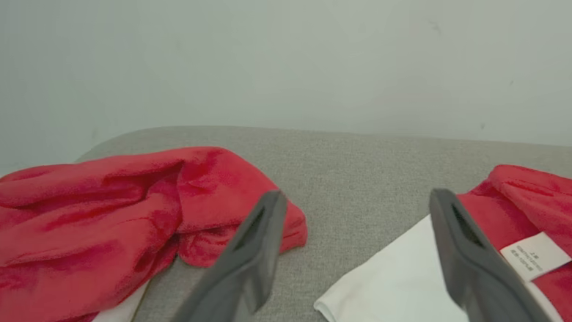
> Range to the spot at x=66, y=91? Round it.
Somewhere near 28 inches.
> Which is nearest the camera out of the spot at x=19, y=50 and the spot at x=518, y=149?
That would be the spot at x=518, y=149.
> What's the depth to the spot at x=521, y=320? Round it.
Maybe 2 inches.
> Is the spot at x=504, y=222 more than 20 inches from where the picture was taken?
No
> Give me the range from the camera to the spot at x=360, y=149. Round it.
It's about 15 inches away.
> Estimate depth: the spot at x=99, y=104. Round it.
29 inches or so.
